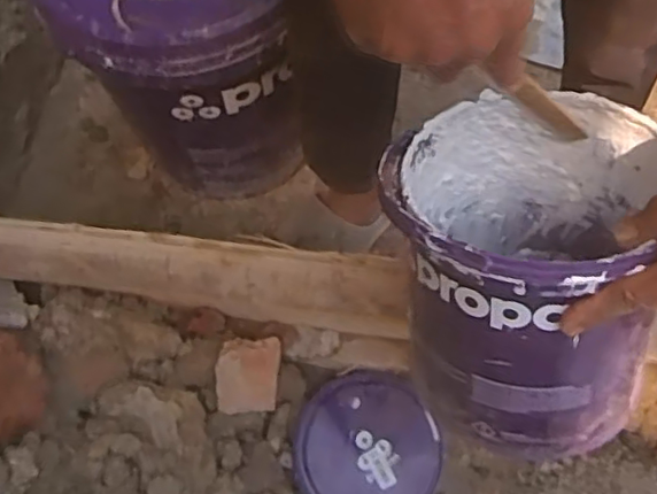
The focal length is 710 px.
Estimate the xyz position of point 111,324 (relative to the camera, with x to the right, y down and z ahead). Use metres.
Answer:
(-0.236, 0.084, 0.788)

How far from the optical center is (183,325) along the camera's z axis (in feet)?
2.692

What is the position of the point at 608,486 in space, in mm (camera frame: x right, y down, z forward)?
(304, 260, 764)

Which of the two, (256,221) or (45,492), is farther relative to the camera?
(256,221)

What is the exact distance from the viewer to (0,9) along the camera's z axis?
90.9 cm

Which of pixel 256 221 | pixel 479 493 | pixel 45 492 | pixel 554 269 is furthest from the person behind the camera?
pixel 256 221

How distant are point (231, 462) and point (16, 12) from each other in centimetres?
64.3

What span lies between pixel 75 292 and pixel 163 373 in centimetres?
13.3

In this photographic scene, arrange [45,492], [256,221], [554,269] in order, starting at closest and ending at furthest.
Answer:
1. [554,269]
2. [45,492]
3. [256,221]

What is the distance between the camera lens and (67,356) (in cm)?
75.8

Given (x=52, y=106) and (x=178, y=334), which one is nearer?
(x=178, y=334)

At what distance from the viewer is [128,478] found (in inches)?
28.82

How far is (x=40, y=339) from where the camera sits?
748 millimetres

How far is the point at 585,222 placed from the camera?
1.809 ft

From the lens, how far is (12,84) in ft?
3.122

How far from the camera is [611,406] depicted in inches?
18.83

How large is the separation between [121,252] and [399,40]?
16.69 inches

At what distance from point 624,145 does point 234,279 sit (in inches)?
13.73

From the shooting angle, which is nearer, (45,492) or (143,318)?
(45,492)

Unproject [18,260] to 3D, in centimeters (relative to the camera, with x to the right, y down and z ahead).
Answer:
(-28.8, 1.2, 67.2)

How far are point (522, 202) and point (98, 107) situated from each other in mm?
744

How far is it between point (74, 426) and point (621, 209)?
58.2 centimetres

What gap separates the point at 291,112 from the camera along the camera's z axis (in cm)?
84.1
